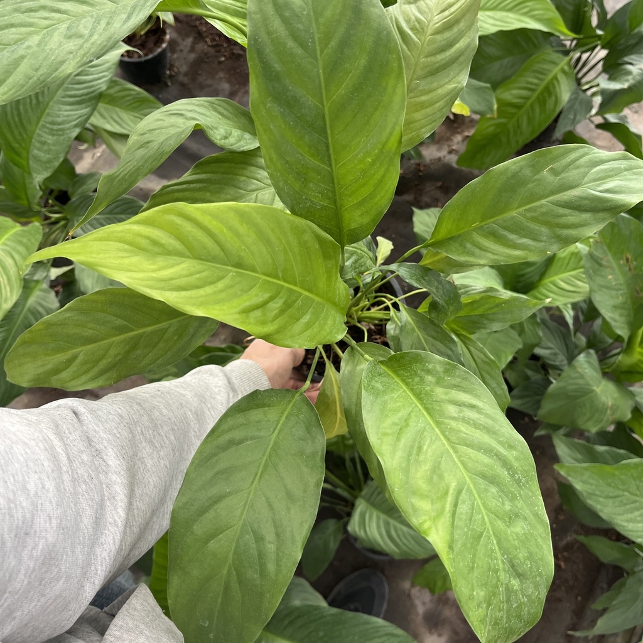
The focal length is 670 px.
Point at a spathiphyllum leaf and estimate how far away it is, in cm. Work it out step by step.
Position in the image: (225, 267)
Opposite edges: (41, 252), (346, 293)
Apparent size = √((346 − 41)² + (293 − 252)²) = 308 px
Real size ≈ 32.7 cm
Depth = focal length × real size ÷ apparent size = 670 × 32.7 ÷ 308 = 71.1 cm
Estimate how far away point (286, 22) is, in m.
0.721
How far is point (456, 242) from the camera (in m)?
0.829
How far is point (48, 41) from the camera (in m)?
0.764
